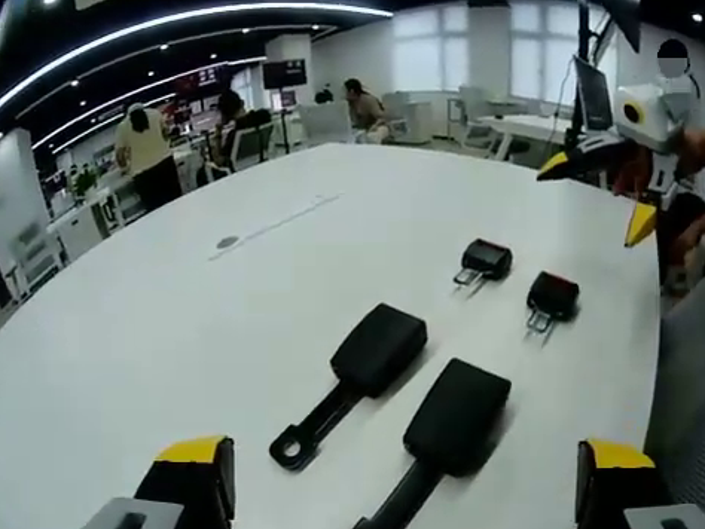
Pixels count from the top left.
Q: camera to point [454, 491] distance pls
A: 6.0 inches
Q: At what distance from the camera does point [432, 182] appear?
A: 25.3 inches
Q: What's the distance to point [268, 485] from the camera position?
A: 6.9 inches
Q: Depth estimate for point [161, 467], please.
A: 2.7 inches
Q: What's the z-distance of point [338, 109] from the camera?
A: 108.2 inches
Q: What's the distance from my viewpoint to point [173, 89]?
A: 129.7 inches
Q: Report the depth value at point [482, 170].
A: 27.5 inches
